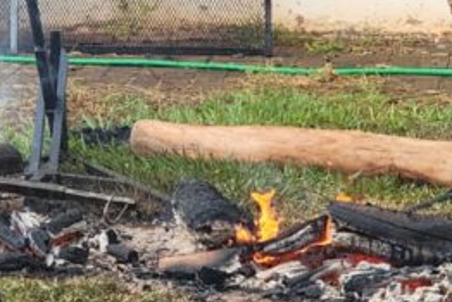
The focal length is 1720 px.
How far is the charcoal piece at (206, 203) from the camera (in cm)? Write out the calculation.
Opposite edges: (177, 182), (246, 227)
Actual span ≈ 36.6 cm
Span in the image = √((246 - 177)² + (227 - 182)²) = 82 px
Depth = focal length × actual span / span in the image = 1720 × 36.6 / 82 = 767.7 cm
